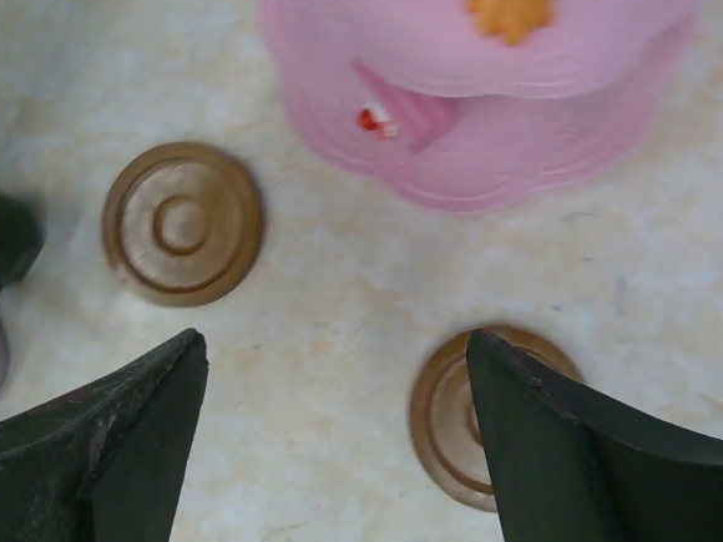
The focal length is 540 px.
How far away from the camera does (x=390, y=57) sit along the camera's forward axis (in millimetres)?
231

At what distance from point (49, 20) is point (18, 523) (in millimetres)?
421

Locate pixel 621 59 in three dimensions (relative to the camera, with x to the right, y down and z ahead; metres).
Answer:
(0.110, -0.090, 0.226)

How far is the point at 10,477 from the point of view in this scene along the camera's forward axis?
0.204 ft

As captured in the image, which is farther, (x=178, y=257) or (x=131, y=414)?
(x=178, y=257)

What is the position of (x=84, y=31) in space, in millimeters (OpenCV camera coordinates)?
(-197, -170, 375)

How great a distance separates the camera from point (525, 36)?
9.36 inches

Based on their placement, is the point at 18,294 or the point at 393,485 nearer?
the point at 393,485

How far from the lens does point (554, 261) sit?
0.334m

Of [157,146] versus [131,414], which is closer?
[131,414]

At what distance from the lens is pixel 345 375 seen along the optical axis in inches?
13.49

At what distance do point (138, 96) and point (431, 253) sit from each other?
228mm

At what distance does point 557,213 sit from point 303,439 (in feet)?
0.700

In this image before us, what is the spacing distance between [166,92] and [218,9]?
6.8cm

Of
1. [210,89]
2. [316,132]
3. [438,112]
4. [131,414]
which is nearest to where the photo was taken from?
[131,414]

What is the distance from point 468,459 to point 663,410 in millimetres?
120

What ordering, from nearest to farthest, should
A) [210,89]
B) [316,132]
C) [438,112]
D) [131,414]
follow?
[131,414] → [438,112] → [316,132] → [210,89]

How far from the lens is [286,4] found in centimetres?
35.0

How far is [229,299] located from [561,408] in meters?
0.288

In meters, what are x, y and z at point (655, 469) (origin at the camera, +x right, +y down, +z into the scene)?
(0.034, 0.023, 0.062)

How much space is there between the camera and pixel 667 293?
1.070 feet

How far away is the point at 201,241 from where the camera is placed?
350mm

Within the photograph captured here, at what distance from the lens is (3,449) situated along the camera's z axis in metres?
0.070
